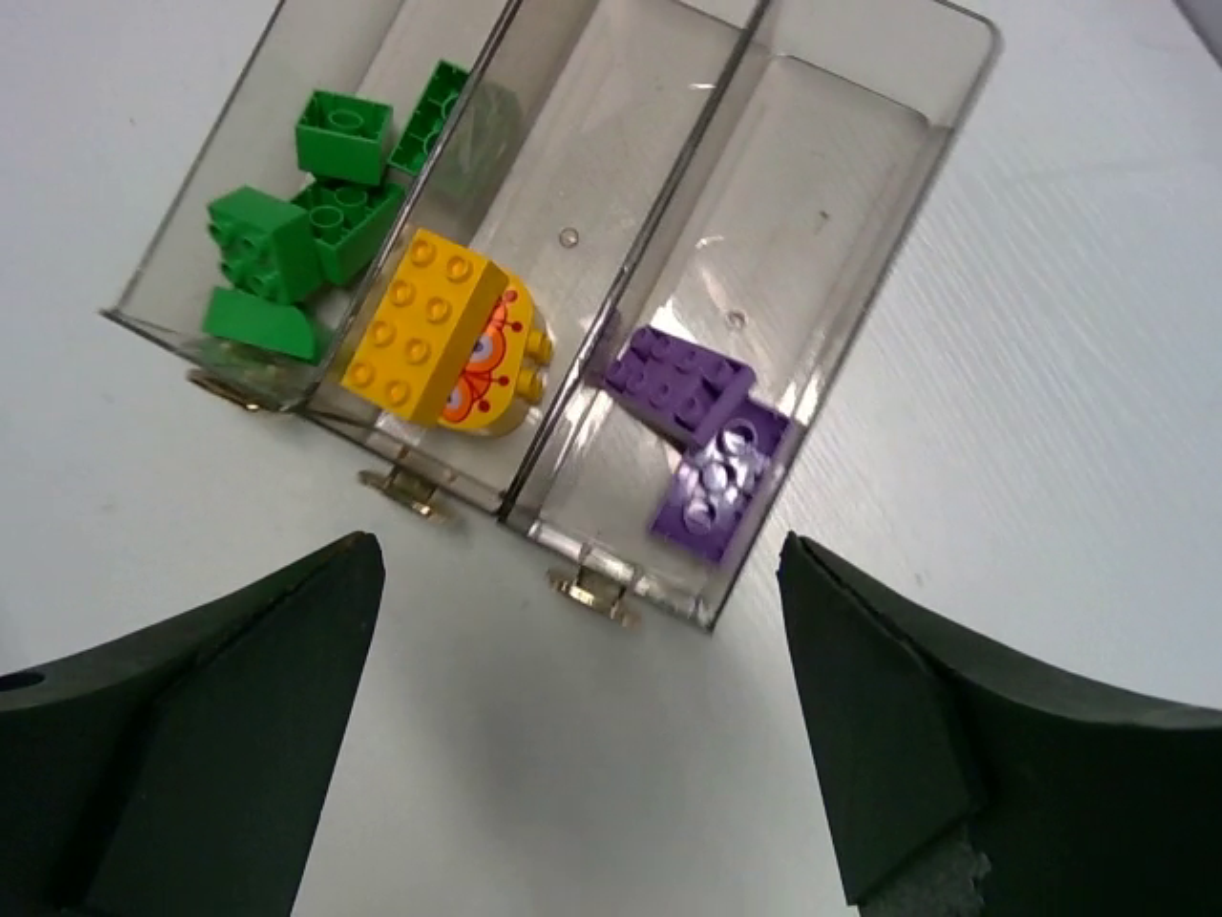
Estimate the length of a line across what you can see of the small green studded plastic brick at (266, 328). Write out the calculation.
True size ≈ 1.8 cm
Edge pixels: (261, 349), (273, 303)
Size in pixels = √((273 − 261)² + (349 − 303)²) = 48 px
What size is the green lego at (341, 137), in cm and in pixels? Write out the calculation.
True size ≈ 3.4 cm
Edge pixels: (296, 129), (386, 146)
Size in pixels = √((386 − 296)² + (146 − 129)²) = 92 px
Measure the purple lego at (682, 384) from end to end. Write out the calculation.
True size ≈ 4.8 cm
Edge pixels: (629, 346), (728, 417)
Size in pixels = √((728 − 629)² + (417 − 346)²) = 122 px
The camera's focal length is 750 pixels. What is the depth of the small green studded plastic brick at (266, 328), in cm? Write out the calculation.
Distance from the camera = focal length × true size ÷ size in pixels = 750 × 1.8 ÷ 48 = 28.1 cm
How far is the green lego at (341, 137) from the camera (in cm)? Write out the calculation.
Distance from the camera = focal length × true size ÷ size in pixels = 750 × 3.4 ÷ 92 = 27.7 cm
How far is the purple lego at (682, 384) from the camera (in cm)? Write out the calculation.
Distance from the camera = focal length × true size ÷ size in pixels = 750 × 4.8 ÷ 122 = 29.5 cm
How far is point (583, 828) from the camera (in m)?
0.302
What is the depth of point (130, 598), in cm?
32.1
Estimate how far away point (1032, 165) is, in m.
0.304
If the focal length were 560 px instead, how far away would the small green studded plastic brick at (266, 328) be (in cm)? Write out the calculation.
Distance from the camera = focal length × true size ÷ size in pixels = 560 × 1.8 ÷ 48 = 21.0 cm
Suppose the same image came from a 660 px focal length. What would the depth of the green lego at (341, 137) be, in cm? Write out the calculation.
Distance from the camera = focal length × true size ÷ size in pixels = 660 × 3.4 ÷ 92 = 24.4 cm
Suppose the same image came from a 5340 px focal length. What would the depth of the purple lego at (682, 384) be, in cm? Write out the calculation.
Distance from the camera = focal length × true size ÷ size in pixels = 5340 × 4.8 ÷ 122 = 210.1 cm
